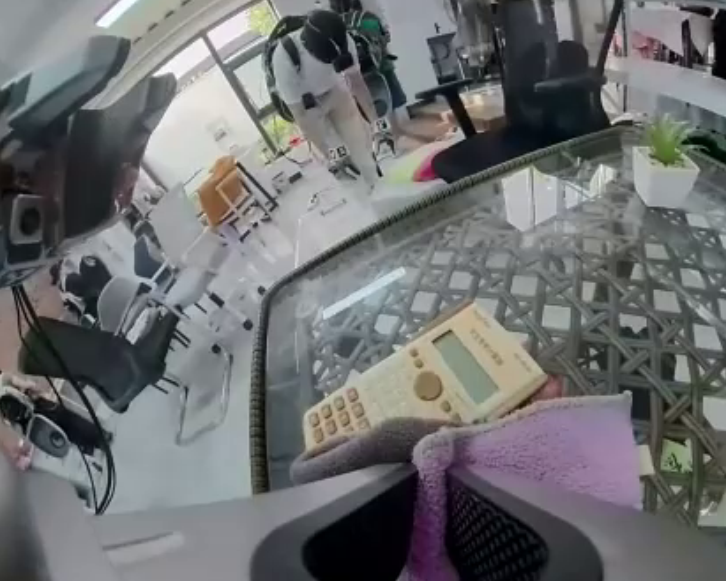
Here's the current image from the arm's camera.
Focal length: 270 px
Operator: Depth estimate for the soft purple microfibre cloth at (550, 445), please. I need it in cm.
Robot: 8.2 centimeters.
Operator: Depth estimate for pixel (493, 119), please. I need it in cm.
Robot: 189.5 centimeters.
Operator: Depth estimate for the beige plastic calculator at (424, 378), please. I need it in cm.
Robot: 14.9 centimeters.
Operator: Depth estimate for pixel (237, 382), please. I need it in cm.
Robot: 150.6 centimeters.
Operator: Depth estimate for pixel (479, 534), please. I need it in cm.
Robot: 5.8 centimeters.
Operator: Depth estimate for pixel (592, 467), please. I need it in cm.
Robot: 7.2 centimeters.
